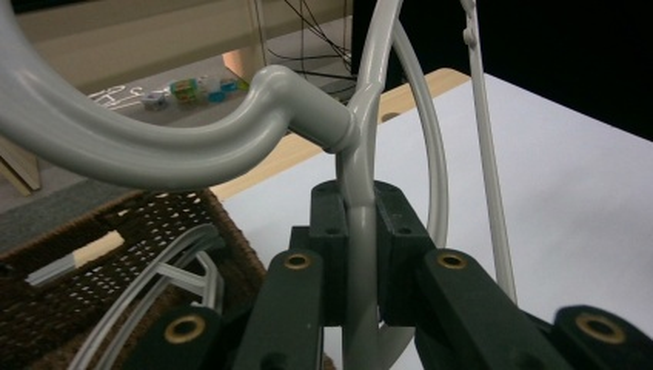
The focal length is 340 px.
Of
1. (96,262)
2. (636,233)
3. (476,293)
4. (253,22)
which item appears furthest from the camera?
(253,22)

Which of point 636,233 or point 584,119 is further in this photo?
point 584,119

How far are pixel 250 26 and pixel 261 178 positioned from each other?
1405 millimetres

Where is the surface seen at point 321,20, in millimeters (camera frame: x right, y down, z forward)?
(-29, -914, 1853)

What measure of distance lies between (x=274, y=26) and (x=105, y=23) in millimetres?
756

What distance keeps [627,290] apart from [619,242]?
68mm

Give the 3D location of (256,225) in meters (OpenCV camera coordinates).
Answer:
(-0.092, 0.054, 0.441)

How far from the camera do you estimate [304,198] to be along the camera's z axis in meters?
0.472

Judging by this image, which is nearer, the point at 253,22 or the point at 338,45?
the point at 253,22

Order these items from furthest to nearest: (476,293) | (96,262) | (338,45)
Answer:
(338,45) → (96,262) → (476,293)

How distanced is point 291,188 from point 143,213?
8.03 inches

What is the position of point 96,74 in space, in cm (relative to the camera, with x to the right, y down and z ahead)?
(-96.1, -46.1, 138.2)

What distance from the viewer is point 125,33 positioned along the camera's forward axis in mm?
1355

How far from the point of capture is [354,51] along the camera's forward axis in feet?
5.377

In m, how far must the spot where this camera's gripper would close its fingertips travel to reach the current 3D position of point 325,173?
0.394

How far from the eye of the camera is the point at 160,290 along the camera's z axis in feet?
1.083

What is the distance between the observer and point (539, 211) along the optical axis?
440 millimetres

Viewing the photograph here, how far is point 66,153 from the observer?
5.4 cm

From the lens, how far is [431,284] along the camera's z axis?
0.067 meters

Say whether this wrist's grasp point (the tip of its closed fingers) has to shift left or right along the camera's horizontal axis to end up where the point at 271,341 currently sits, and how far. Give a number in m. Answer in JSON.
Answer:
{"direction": "left", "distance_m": 0.018}

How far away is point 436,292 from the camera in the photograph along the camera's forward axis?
0.064 metres

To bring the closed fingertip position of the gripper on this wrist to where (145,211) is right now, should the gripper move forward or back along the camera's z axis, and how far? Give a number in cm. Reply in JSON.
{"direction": "forward", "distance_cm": 21.9}

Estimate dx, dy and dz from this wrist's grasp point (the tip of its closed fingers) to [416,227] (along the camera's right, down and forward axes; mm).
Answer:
(12, 3, -33)

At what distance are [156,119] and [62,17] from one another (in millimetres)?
696

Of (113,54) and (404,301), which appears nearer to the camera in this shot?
(404,301)

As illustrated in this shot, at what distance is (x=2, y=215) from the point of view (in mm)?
1413

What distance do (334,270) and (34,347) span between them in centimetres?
41.4
